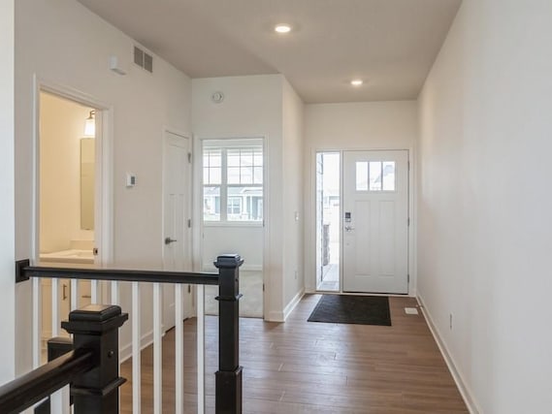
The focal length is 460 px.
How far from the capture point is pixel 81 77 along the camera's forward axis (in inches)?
127

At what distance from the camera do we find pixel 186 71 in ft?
16.1

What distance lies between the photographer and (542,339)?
5.73 feet

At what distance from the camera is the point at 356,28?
12.1ft

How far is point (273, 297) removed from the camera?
199 inches

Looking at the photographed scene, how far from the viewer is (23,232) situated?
269 centimetres

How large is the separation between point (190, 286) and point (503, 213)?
3.71 m

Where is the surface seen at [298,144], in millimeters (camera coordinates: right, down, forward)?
(296, -824, 6093)

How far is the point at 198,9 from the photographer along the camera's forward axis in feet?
10.9

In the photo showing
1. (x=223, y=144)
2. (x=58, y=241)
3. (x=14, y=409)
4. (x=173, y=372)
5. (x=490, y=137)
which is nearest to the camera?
(x=14, y=409)

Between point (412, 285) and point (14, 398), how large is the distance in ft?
20.3

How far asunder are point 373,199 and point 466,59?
3.54 m

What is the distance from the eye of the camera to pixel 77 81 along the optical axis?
10.4 feet

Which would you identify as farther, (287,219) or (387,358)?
(287,219)

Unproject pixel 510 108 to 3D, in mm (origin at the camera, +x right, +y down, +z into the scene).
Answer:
(1096, -462, 2139)

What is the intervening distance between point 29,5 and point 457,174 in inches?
120

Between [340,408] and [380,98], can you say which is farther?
[380,98]

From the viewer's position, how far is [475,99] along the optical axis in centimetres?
282

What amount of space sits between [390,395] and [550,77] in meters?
2.26

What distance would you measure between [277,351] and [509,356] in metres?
2.23

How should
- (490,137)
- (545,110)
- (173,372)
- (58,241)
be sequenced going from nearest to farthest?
(545,110) → (490,137) → (173,372) → (58,241)

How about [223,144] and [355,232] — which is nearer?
[355,232]

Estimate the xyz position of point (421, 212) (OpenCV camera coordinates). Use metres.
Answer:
(1.85, 0.07, 5.83)
